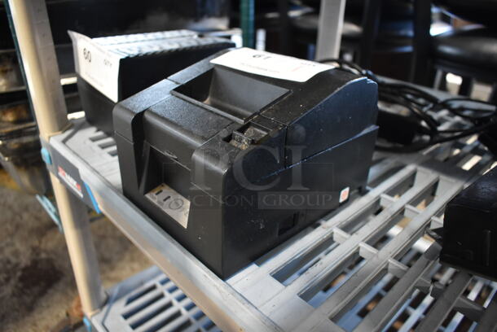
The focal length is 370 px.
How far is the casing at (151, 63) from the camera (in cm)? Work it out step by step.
Edge pixels: (72, 46), (234, 45)
True size ~ 21.6 cm
Apparent size = sqrt((234 - 72)**2 + (46 - 45)**2) = 162 px
Distance from the camera = focal length * true size / apparent size = 370 * 21.6 / 162 = 49.3 cm
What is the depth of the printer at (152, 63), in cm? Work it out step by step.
Edge pixels: (72, 47), (235, 45)
True size ~ 21.6 cm
Apparent size = sqrt((235 - 72)**2 + (47 - 45)**2) = 163 px
Distance from the camera = focal length * true size / apparent size = 370 * 21.6 / 163 = 49.0 cm
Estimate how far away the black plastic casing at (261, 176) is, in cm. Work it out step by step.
Edge pixels: (114, 138), (376, 138)
True size ~ 24.0 cm
Apparent size = 376 - 114 = 262 px
Distance from the camera = focal length * true size / apparent size = 370 * 24.0 / 262 = 33.9 cm
